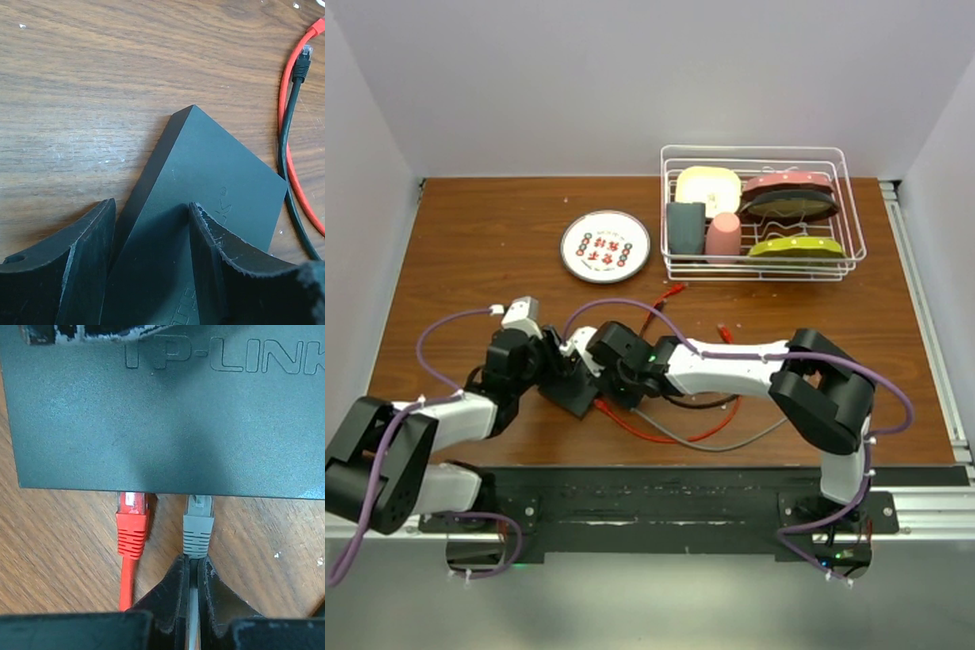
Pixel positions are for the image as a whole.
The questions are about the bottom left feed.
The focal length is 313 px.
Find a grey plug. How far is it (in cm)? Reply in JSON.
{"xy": [197, 527], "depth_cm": 13.2}
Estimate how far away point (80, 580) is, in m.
0.16
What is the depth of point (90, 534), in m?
0.15
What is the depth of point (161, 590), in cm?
9.6
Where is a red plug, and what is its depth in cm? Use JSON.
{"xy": [132, 527], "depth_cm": 13.7}
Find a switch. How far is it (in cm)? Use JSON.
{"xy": [223, 420], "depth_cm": 10.9}
